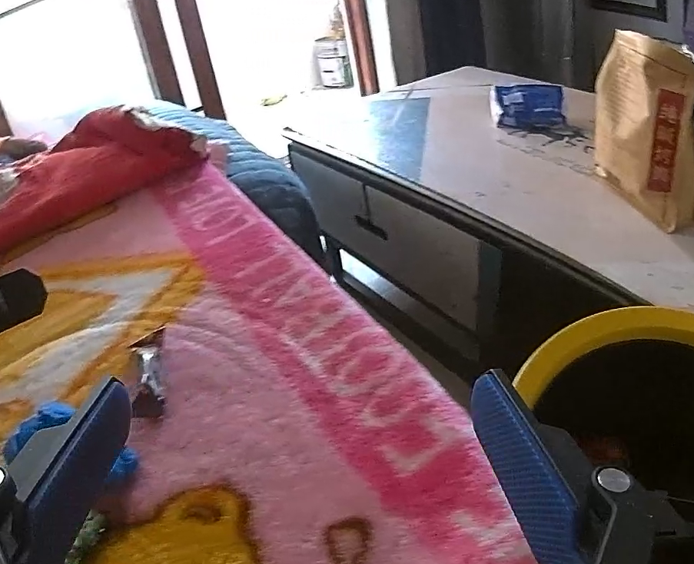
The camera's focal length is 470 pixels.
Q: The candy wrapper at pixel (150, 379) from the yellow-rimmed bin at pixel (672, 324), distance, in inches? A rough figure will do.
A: 16 in
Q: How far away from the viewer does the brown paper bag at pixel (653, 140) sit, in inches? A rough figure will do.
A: 21 in
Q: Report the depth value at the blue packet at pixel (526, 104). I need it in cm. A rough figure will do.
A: 89 cm
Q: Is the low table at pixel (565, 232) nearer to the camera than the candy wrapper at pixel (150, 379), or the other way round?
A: The candy wrapper
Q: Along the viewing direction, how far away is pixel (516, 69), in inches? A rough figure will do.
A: 78 in
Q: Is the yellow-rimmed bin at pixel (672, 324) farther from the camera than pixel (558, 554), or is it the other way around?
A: The yellow-rimmed bin at pixel (672, 324)
